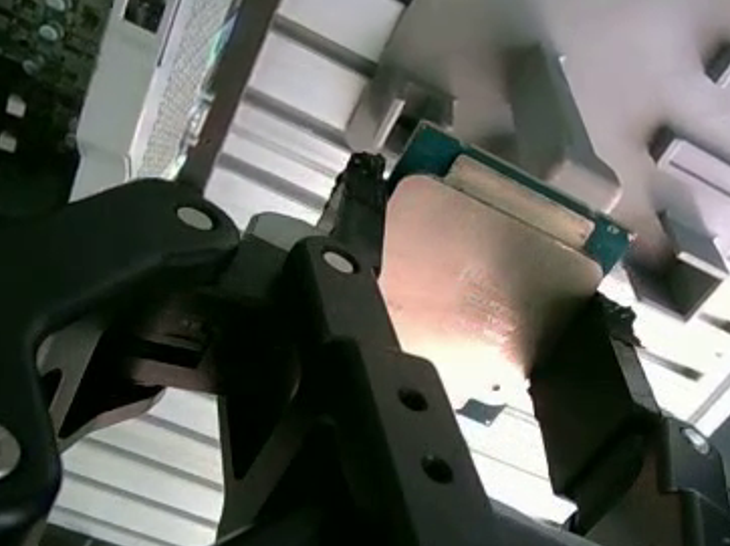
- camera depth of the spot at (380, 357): 9 centimeters
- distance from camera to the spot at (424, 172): 14 centimeters
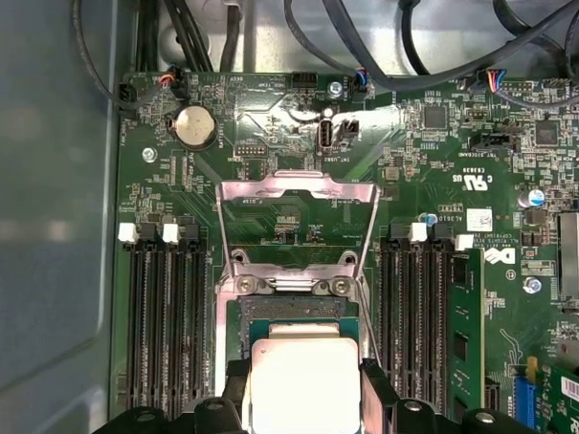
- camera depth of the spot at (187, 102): 19 centimeters
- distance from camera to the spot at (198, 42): 21 centimeters
